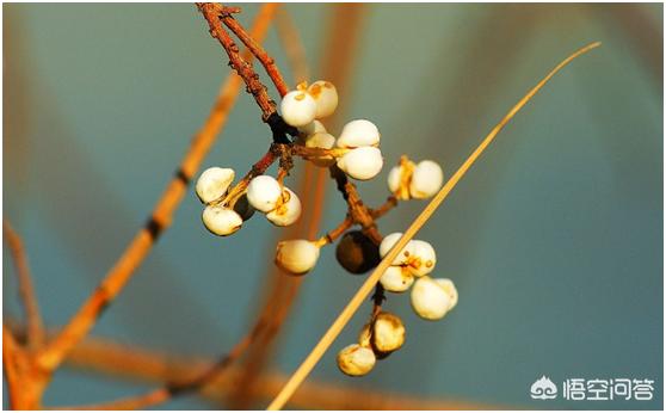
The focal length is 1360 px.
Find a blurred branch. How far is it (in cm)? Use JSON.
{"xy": [25, 288], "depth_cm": 30.4}
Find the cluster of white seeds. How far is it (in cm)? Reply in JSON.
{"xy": [318, 136], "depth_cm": 22.6}
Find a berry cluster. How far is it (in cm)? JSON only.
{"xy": [351, 242], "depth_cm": 23.6}
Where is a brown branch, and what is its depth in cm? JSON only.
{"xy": [156, 219], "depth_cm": 30.7}
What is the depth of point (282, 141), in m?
0.220
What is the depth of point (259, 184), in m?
0.221
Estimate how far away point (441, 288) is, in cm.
24.1
